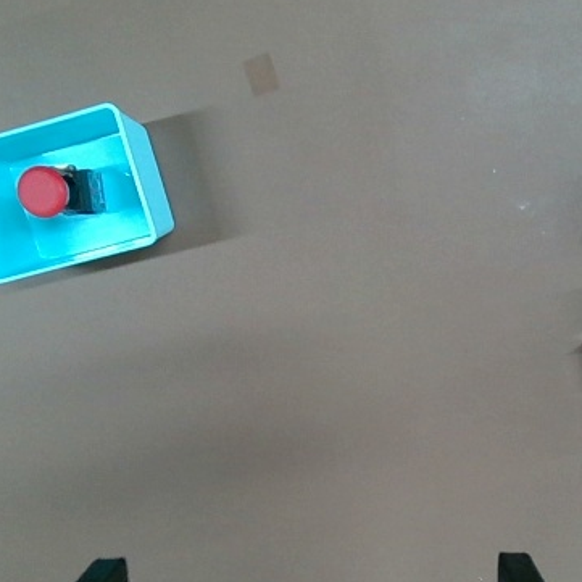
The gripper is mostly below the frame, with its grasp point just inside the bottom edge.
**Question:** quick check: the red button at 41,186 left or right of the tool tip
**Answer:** left

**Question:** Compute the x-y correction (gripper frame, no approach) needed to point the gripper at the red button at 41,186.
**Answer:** left: 9.0 inches and up: 5.8 inches

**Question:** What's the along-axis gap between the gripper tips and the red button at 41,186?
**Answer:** roughly 12.5 inches

